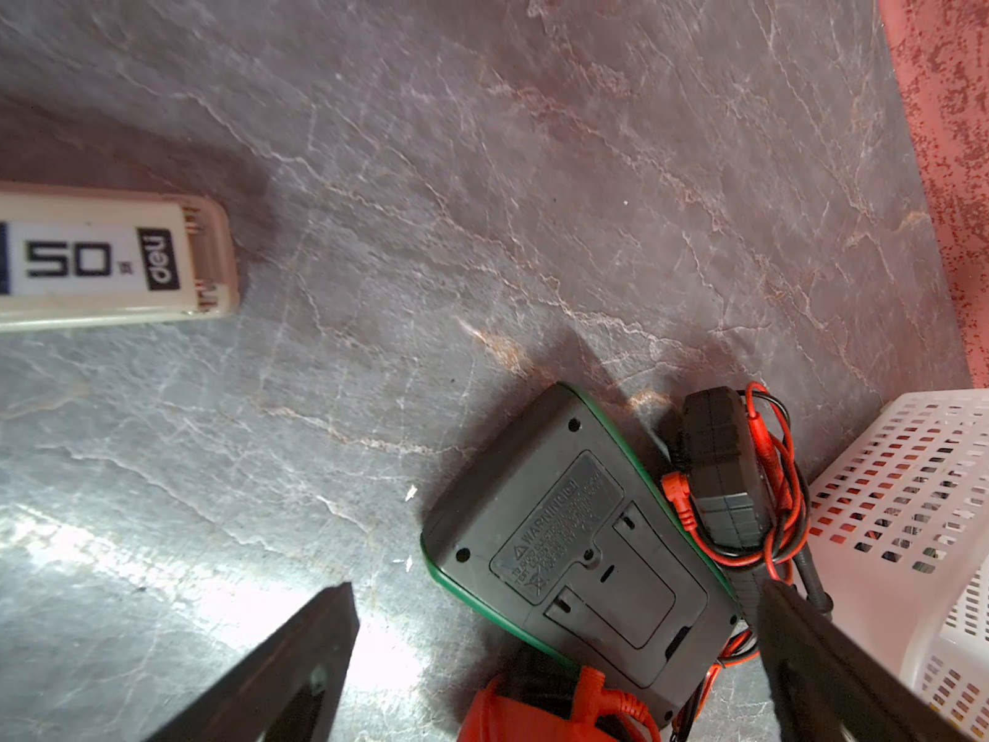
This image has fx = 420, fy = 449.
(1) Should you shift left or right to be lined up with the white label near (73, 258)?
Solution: left
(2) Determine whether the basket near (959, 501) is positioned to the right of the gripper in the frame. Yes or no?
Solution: yes
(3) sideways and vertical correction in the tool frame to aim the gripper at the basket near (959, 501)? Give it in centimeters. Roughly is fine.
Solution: right: 22 cm and down: 7 cm
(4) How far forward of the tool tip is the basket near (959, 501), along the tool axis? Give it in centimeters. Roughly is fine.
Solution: about 11 cm
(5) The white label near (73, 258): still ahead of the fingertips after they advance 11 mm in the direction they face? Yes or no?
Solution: yes
